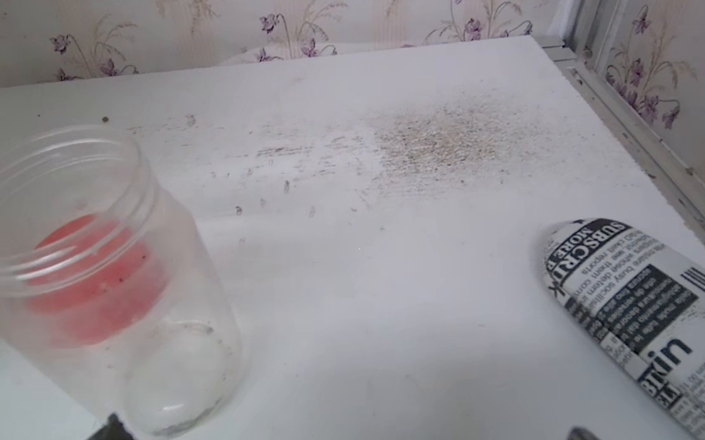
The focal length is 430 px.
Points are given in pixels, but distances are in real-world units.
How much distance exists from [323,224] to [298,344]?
0.085 meters

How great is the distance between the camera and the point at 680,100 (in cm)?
38.5

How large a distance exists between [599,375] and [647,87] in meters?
0.322

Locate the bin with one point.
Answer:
(95, 280)

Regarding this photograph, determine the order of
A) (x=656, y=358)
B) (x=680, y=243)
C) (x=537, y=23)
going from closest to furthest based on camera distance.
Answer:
(x=656, y=358)
(x=680, y=243)
(x=537, y=23)

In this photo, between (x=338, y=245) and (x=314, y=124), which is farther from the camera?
(x=314, y=124)

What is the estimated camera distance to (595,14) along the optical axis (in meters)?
0.474

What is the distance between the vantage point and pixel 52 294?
0.133 metres

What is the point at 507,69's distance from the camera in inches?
16.74

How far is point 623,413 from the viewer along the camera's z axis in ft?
0.677

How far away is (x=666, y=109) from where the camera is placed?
0.402 metres

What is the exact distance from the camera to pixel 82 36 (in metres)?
0.473

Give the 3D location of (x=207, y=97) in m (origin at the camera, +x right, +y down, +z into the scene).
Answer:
(-0.142, -0.112, 0.409)

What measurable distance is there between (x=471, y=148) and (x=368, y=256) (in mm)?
133

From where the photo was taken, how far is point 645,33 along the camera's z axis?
1.357 feet

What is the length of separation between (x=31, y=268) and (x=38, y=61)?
0.490 meters

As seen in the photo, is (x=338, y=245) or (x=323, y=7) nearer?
(x=338, y=245)

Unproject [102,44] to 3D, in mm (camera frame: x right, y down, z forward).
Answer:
(-291, -190, 481)
